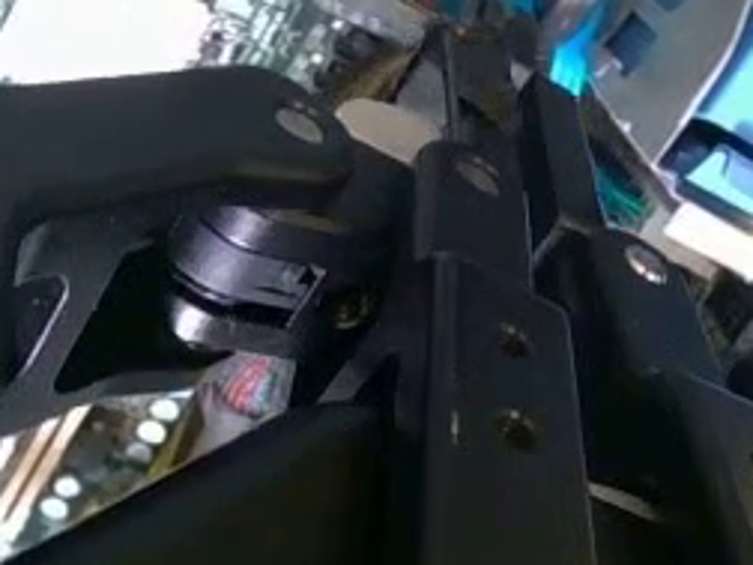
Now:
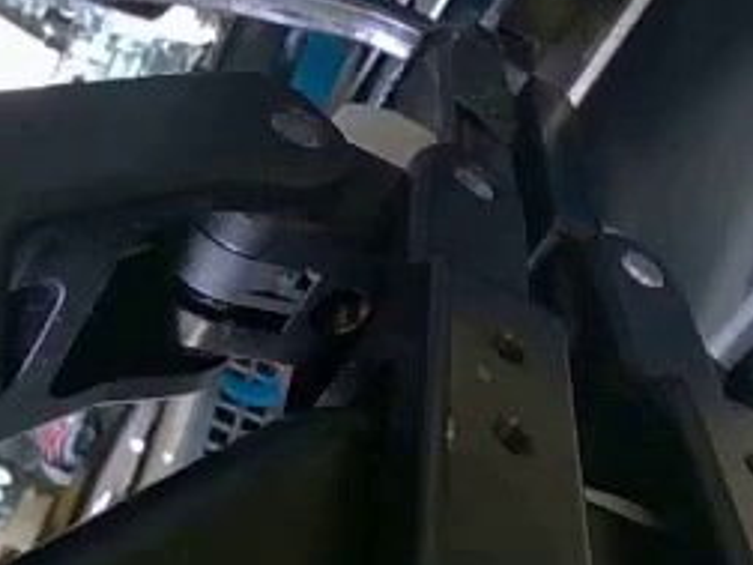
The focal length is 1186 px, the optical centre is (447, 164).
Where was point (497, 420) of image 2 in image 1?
on the gripper
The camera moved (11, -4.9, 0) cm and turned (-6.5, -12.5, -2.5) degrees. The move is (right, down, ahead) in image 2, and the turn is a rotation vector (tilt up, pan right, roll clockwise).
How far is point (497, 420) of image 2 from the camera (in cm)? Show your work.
Same point in image 1: it moves with the camera, so can't triangulate
Depth ≈ 8.4 cm
